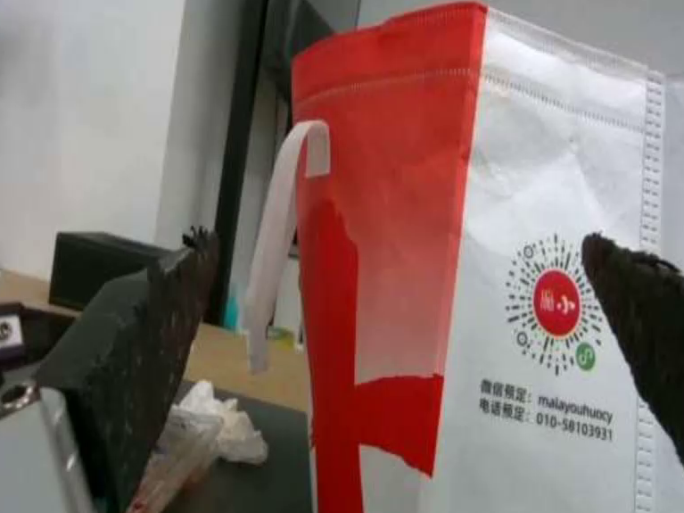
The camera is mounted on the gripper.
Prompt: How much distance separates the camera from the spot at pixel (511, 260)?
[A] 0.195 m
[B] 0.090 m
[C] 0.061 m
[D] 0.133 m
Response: A

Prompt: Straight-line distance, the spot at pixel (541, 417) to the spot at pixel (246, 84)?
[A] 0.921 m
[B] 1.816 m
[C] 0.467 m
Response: A

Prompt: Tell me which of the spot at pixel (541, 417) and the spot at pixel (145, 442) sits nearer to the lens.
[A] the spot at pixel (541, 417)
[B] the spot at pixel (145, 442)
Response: B

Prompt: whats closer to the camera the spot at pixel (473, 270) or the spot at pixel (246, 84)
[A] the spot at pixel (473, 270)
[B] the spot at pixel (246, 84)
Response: A

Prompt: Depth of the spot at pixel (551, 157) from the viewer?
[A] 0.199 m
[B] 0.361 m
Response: A

